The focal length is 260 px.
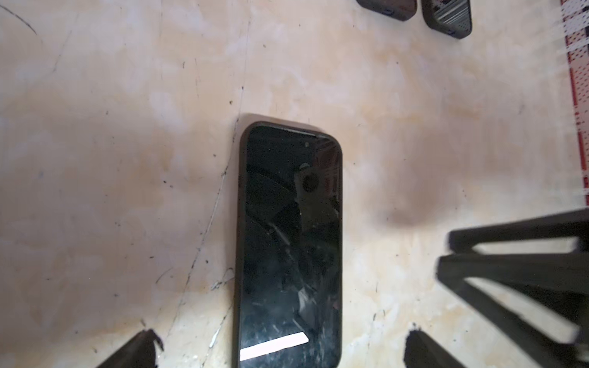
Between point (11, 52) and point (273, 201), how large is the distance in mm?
140

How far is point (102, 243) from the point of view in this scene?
121 millimetres

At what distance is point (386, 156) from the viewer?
22.9 centimetres

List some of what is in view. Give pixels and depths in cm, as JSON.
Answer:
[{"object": "black phone case", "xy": [240, 250], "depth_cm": 15.0}]

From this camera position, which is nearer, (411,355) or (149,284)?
(411,355)

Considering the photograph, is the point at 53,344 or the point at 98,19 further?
the point at 98,19

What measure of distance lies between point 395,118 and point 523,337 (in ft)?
0.551

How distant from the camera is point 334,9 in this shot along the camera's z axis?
21.9cm

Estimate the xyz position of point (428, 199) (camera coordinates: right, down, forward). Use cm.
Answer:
(12.5, 1.4, 25.1)

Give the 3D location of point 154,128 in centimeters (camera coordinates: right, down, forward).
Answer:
(-7.7, -2.8, 14.0)

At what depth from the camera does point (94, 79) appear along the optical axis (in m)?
0.128

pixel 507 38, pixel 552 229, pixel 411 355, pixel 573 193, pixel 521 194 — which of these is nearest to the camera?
pixel 411 355

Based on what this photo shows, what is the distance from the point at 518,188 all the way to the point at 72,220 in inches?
17.72

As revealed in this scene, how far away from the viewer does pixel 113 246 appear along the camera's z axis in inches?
4.84

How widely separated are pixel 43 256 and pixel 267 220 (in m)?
0.108

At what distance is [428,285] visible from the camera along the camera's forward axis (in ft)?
0.779

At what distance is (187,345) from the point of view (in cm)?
13.4

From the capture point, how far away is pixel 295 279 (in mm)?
164
